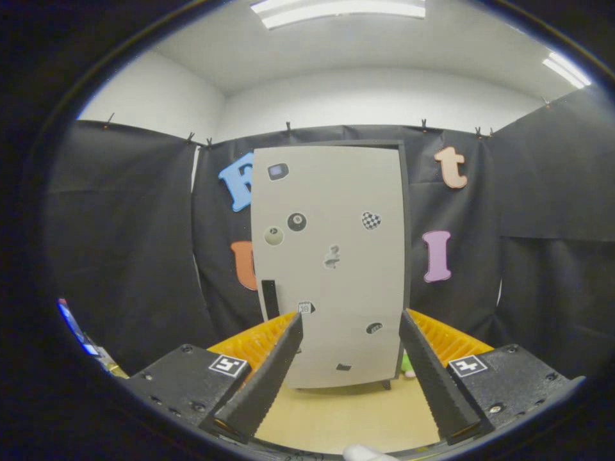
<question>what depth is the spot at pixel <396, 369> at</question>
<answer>18.2 inches</answer>
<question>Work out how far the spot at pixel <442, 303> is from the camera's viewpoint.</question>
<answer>37.6 inches</answer>
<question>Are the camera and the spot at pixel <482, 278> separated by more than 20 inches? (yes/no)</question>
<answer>yes</answer>
